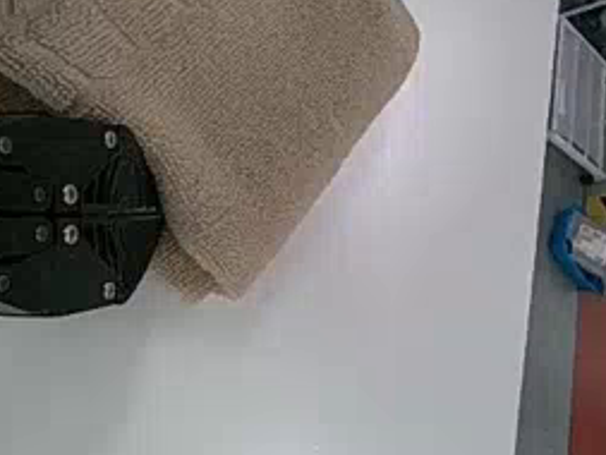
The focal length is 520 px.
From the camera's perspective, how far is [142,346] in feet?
0.735

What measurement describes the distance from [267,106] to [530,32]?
31.1 cm

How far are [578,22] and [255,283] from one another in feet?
8.209

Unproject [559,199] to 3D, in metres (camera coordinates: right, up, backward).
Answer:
(0.999, 0.107, -1.960)

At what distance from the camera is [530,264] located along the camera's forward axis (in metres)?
0.390

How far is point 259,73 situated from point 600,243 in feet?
6.431

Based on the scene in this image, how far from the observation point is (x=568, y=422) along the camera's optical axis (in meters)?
1.838

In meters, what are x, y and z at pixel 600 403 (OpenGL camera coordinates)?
(1.164, -0.691, -1.978)

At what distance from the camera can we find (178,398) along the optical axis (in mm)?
230

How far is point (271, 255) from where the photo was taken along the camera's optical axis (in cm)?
23.3

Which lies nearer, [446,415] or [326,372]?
[326,372]

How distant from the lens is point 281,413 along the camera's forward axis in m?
0.257

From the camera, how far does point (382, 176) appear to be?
1.022 ft

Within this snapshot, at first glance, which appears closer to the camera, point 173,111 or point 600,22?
point 173,111

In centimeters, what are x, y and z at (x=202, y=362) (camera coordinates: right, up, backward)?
(-4.5, -6.0, -23.7)

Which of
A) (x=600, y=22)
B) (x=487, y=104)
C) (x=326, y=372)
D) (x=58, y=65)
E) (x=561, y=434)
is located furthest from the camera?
(x=600, y=22)

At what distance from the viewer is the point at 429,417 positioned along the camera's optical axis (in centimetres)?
31.2

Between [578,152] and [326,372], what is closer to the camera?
[326,372]

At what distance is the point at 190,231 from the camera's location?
207 millimetres

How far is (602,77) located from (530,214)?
7.035 feet

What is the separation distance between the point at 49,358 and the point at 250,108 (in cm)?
12.8

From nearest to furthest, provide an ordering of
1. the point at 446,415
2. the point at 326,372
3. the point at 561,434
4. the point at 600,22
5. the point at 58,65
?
the point at 58,65 → the point at 326,372 → the point at 446,415 → the point at 561,434 → the point at 600,22

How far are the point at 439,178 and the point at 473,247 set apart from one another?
5.6 centimetres
